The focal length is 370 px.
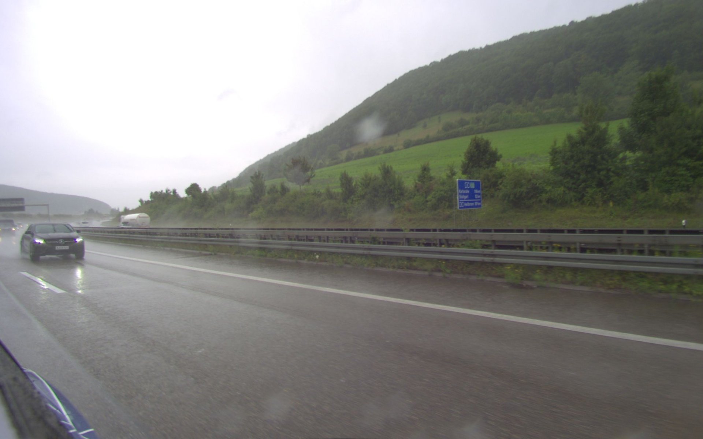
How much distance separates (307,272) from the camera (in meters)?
13.9

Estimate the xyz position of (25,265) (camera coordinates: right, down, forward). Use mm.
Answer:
(-12570, 1817, 14316)

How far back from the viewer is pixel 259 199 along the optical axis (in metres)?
64.8

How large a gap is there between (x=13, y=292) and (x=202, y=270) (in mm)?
4695

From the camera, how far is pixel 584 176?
29.1 metres

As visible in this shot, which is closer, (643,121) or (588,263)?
(588,263)

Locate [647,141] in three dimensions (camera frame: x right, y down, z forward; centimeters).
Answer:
(2263, -560, 2738)

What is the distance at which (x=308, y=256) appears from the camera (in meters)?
14.1

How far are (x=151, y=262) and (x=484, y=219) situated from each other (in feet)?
88.1

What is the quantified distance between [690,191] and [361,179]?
98.3ft

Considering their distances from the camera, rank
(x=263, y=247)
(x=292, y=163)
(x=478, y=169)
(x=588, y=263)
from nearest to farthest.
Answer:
1. (x=588, y=263)
2. (x=263, y=247)
3. (x=478, y=169)
4. (x=292, y=163)

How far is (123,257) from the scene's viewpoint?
17.9m

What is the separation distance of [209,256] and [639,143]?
30829mm

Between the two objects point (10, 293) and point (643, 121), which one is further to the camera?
point (643, 121)

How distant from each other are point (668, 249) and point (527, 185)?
24.6 meters

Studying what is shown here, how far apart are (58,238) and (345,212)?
29969 mm

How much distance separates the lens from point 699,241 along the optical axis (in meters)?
6.88

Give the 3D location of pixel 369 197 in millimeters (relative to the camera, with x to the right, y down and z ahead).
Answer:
(2727, -2347, 43215)

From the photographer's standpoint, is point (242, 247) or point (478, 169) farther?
point (478, 169)

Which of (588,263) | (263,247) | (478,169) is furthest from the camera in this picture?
(478,169)

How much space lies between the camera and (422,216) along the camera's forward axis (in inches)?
1470

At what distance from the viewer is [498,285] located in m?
9.12

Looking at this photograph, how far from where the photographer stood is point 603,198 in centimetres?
2836
